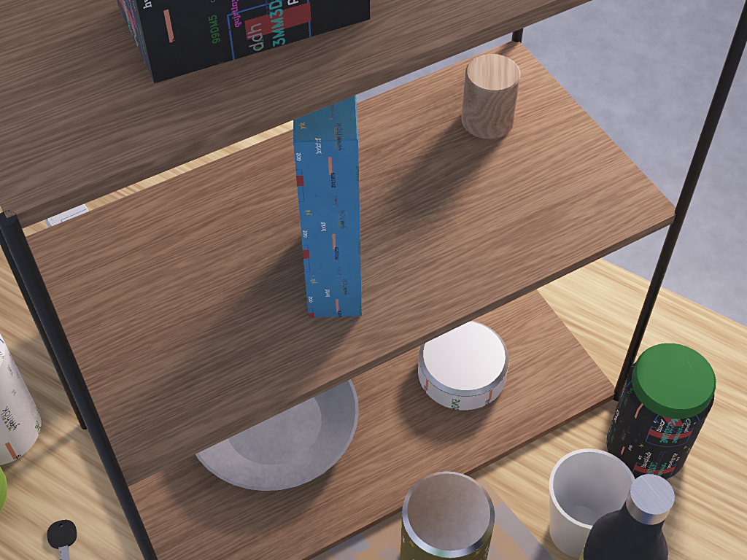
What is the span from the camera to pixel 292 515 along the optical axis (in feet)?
3.26

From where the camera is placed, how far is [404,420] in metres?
1.05

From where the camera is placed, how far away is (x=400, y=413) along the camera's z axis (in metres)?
1.05

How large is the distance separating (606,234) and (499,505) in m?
0.30

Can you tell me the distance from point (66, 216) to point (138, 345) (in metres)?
0.27

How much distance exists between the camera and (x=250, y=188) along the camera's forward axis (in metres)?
0.87

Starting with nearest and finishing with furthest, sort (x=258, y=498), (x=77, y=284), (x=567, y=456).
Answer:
1. (x=77, y=284)
2. (x=567, y=456)
3. (x=258, y=498)

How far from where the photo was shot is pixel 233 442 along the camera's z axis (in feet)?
3.39

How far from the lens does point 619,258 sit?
7.157ft

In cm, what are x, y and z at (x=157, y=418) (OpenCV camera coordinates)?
(-14.4, 9.2, 74.7)

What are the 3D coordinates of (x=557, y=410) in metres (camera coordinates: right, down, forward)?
(0.174, 0.124, 1.056)

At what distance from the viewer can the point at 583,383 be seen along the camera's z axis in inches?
42.29

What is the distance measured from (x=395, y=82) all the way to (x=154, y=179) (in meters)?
1.30

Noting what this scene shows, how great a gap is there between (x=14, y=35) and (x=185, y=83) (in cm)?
9.8

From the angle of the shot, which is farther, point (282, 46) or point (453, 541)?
point (453, 541)

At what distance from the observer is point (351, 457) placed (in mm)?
1028

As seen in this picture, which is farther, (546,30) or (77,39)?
(546,30)
